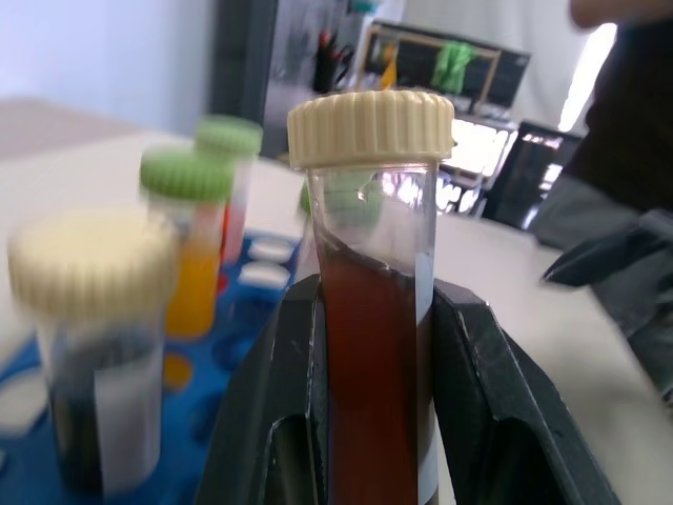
nearer to lens (pixel 237,293 / the cream-capped tube at 373,295): The cream-capped tube at 373,295
